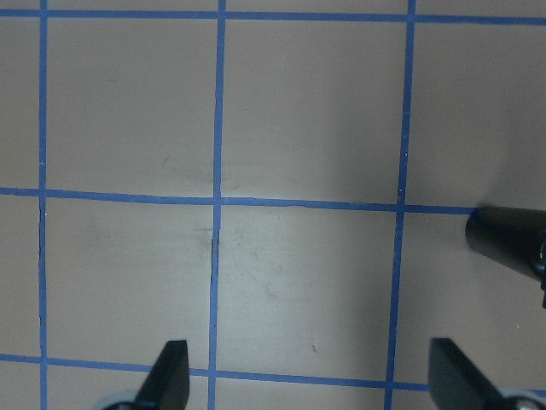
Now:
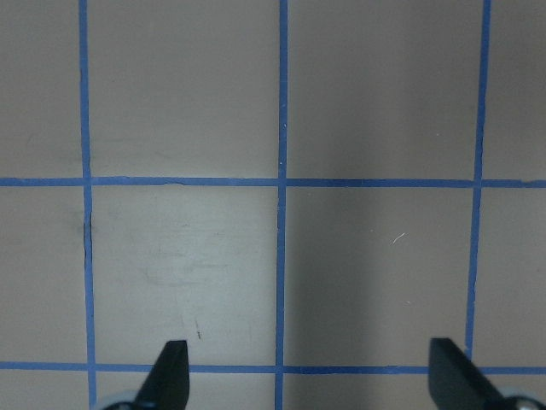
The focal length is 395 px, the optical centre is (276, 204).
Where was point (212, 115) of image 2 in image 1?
[336, 143]
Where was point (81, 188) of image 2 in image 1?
[211, 207]
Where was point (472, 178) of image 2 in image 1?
out of view
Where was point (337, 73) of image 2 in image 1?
[459, 106]
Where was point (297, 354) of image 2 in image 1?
[406, 371]
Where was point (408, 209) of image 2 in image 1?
hidden
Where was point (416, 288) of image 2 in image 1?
[526, 314]
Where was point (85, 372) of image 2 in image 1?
[206, 378]
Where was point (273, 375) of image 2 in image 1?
[382, 390]
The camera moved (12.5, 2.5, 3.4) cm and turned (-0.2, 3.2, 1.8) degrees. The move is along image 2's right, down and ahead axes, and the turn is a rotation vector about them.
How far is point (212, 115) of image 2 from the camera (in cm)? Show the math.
Same point in image 1: (336, 143)
Lens distortion: small
Corrected for the turn = (336, 143) rotated by (0.2, -3.2, -1.8) degrees = (312, 141)
Shift in x = 312 - 212 = 100 px
Pixels from centre = 312 - 276 = 36 px
Depth = (focal length * move right - pixels from centre * move ahead) / shift = (395 * 12.5 - 36 * 3.4) / 100 = (4937.5 - 122.4) / 100 = 4815.1 / 100 = 48.2 cm
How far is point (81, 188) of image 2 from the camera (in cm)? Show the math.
Same point in image 1: (211, 207)
Lens distortion: small
Corrected for the turn = (211, 207) rotated by (0.2, -3.2, -1.8) degrees = (188, 208)
Shift in x = 188 - 81 = 107 px
Pixels from centre = 188 - 276 = -88 px
Depth = (focal length * move right - pixels from centre * move ahead) / shift = (395 * 12.5 - (-88) * 3.4) / 107 = (4937.5 - (-299.2)) / 107 = 5236.7 / 107 = 48.9 cm
